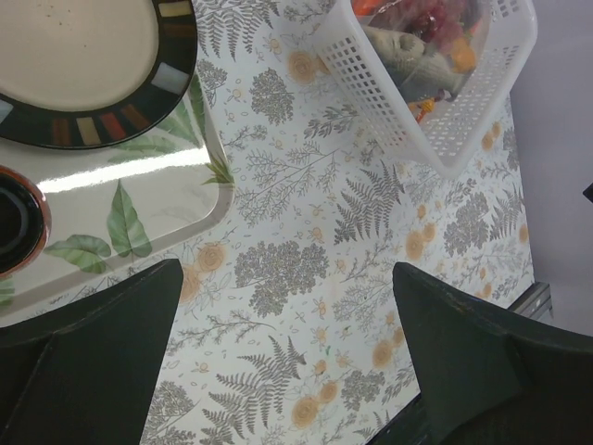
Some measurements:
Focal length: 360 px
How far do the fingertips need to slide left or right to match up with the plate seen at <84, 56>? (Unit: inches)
6.6 in to the left

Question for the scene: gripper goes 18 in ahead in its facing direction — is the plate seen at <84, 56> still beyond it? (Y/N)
N

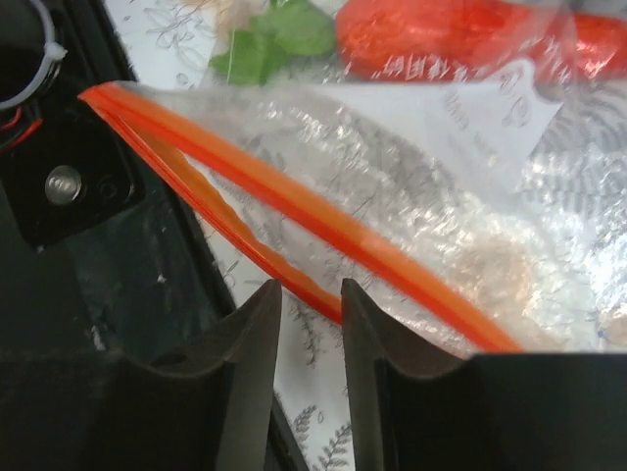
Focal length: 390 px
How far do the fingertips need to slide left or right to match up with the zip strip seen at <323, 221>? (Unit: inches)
0.2 in to the right

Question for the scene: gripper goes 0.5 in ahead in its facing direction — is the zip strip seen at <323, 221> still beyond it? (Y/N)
Y

